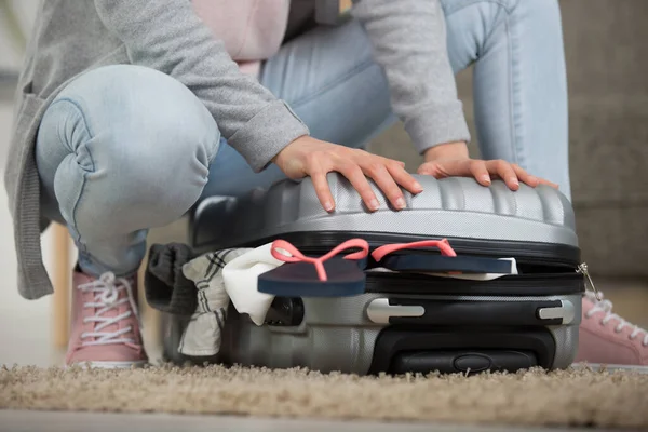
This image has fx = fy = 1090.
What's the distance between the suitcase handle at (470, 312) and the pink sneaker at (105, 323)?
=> Roughly 0.6m.
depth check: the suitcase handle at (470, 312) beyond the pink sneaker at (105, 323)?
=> No.
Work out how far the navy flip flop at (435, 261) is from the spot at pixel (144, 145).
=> Roughly 0.4m.
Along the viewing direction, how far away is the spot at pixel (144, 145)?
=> Roughly 1.5m.
